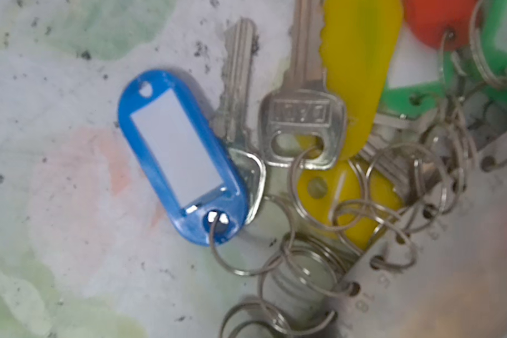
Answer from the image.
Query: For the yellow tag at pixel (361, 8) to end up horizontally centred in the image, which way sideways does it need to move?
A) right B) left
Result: B)
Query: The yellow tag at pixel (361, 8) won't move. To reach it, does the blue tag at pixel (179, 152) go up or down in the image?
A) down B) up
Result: B)
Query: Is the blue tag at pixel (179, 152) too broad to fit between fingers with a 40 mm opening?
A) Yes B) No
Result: B)
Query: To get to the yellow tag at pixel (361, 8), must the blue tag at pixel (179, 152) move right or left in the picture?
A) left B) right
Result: B)
